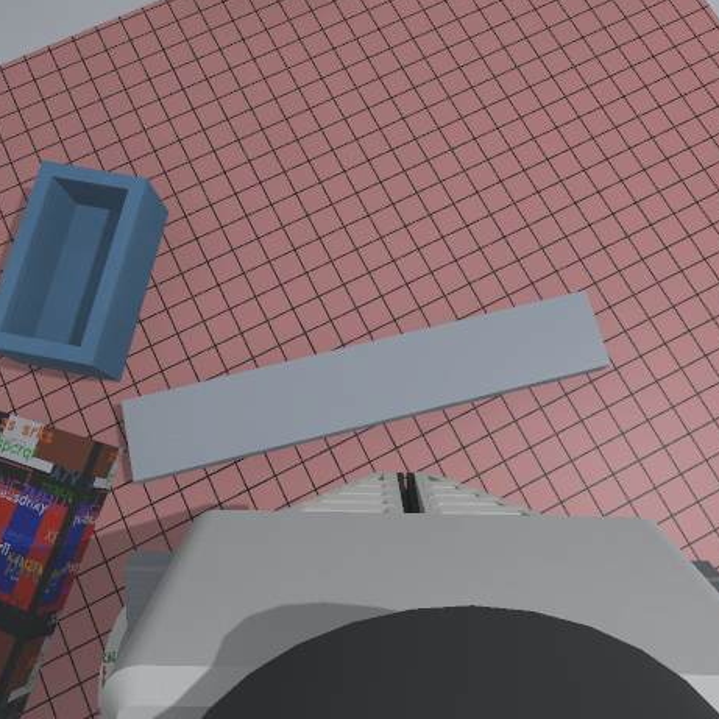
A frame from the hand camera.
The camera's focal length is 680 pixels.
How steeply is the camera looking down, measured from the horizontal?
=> about 76°
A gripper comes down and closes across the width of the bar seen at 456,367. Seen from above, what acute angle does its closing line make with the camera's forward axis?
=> about 14°
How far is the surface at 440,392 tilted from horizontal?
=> about 0°
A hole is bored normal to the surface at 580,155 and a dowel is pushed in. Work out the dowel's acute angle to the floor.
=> about 90°
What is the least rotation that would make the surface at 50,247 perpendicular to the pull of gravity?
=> about 90°
